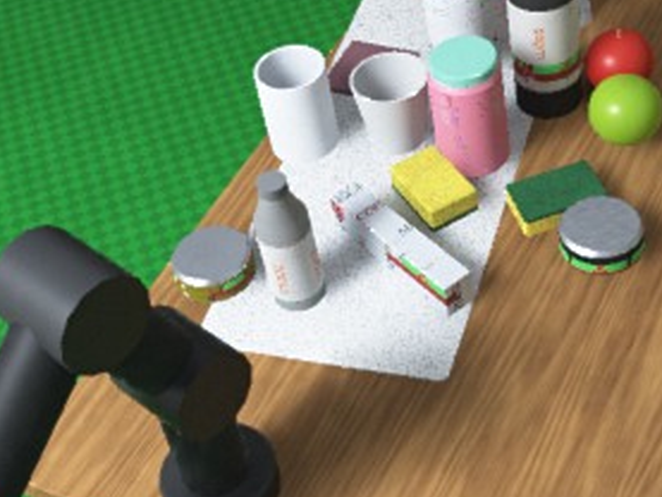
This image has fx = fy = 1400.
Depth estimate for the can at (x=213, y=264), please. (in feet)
4.7
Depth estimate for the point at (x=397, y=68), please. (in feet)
5.1
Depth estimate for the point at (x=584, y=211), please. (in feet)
4.6
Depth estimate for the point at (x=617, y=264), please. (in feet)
4.5
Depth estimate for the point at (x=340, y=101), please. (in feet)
5.4
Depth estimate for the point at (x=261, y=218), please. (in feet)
4.4
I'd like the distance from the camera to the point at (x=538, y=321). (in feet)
4.5
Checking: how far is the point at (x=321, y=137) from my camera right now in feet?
5.1
